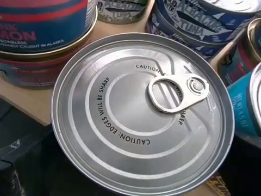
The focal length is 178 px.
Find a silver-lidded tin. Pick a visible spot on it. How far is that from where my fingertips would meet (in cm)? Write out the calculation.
Where the fingertips would meet: pixel (141, 128), depth ~ 10.9 cm
Silver-lidded tin: pixel (140, 115), depth ~ 8.1 cm
Ahead = object depth - fingertip depth = 8.1 - 10.9 = -2.8 cm
Right of the fingertips ~ -0.3 cm
Down from the fingertips ~ -1.1 cm
Distance = sqrt(ahead**2 + right**2 + down**2) = sqrt((-2.8)**2 + (-0.3)**2 + (-1.1)**2) = 3.0 cm
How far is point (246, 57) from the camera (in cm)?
14.9
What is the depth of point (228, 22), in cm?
13.6
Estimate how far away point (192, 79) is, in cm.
8.8
